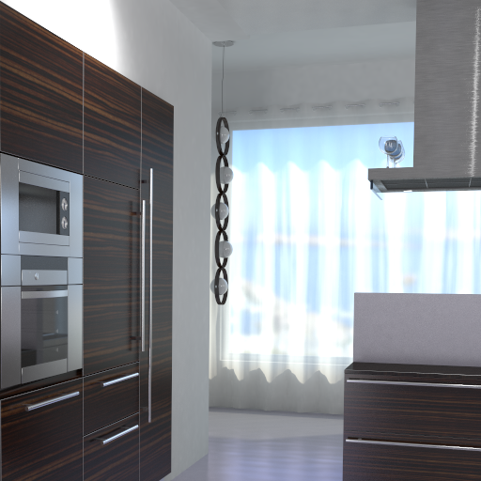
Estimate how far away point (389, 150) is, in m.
5.415
